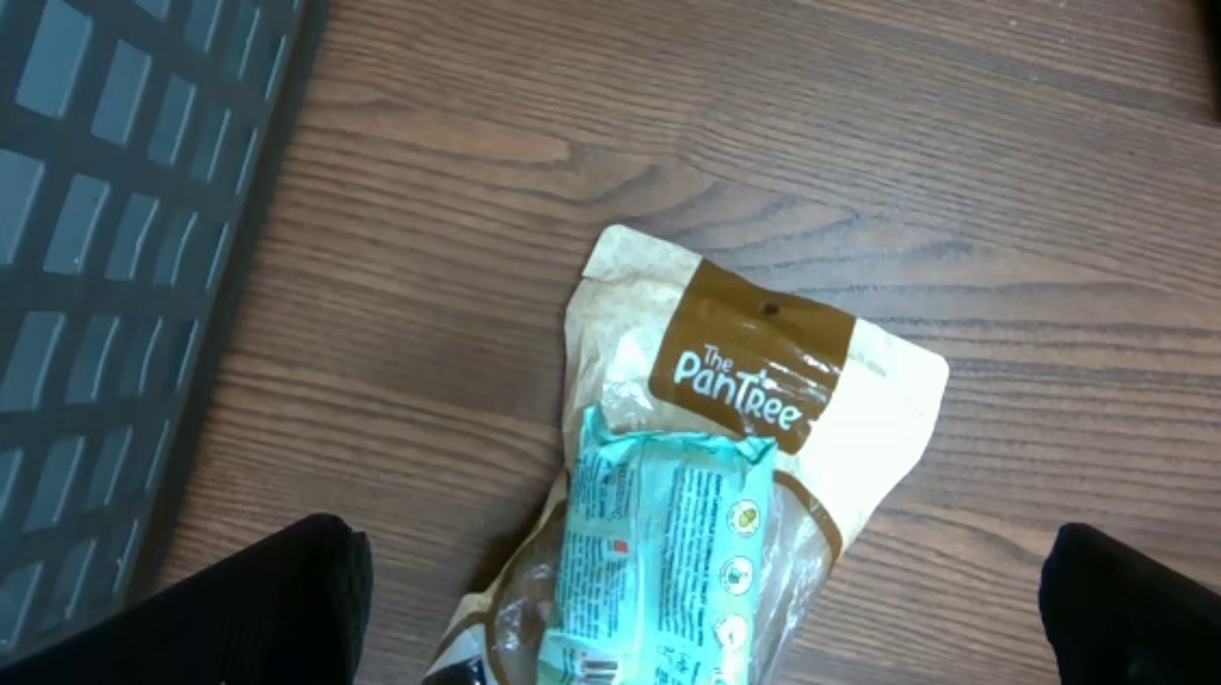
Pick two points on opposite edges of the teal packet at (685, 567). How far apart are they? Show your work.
Physical size ≈ 7.2 cm
Edges: (561, 550), (762, 578)
Size in pixels = √((762 - 561)² + (578 - 550)²) = 203 px
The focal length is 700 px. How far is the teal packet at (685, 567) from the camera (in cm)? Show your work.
Distance = focal length · physical size / size in pixels = 700 · 7.2 / 203 = 24.8 cm
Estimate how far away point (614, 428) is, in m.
0.268
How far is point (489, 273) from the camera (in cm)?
30.3
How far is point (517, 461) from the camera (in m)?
0.299
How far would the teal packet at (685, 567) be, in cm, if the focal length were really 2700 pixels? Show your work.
Distance = focal length · physical size / size in pixels = 2700 · 7.2 / 203 = 95.8 cm
